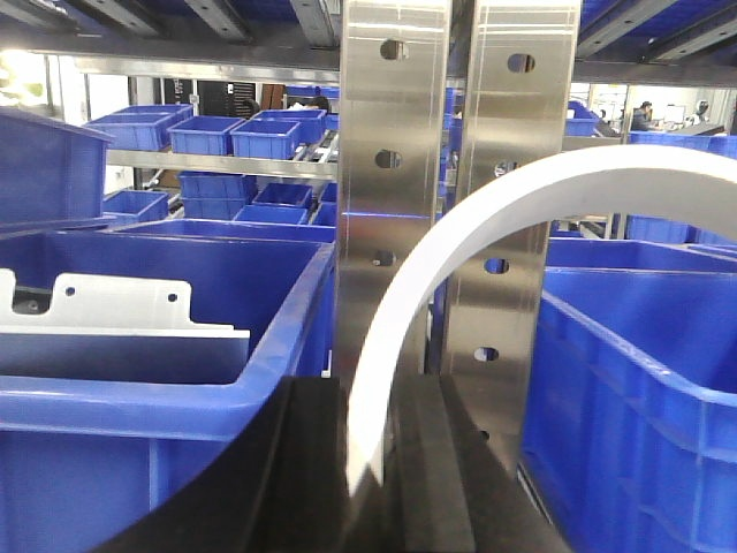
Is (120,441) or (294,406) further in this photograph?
(120,441)

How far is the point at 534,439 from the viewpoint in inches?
21.26

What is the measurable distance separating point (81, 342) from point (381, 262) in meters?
0.131

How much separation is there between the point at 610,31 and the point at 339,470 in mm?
909

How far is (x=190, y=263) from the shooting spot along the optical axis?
2.205ft

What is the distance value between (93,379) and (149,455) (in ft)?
0.132

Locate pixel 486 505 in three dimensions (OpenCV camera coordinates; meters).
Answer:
(0.017, 0.034, 0.077)

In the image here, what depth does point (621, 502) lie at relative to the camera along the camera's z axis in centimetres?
33.5

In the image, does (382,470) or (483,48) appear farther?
(483,48)

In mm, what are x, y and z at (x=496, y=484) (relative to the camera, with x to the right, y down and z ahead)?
(20, 33, 81)

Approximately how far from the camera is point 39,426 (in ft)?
0.704

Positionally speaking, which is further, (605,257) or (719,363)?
(605,257)

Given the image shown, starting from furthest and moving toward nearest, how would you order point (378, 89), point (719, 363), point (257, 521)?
point (719, 363), point (378, 89), point (257, 521)

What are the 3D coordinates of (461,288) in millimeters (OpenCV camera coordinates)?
(55, 21, 300)

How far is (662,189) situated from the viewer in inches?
5.21

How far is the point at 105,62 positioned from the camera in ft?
3.461

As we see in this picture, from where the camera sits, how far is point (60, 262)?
26.54 inches

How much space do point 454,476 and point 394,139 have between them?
0.202 metres

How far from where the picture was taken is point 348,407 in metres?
0.108

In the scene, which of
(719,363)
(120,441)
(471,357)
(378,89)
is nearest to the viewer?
(120,441)

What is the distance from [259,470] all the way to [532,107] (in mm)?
223

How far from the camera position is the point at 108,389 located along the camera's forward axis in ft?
0.716

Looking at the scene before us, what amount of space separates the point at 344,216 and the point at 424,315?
0.479ft
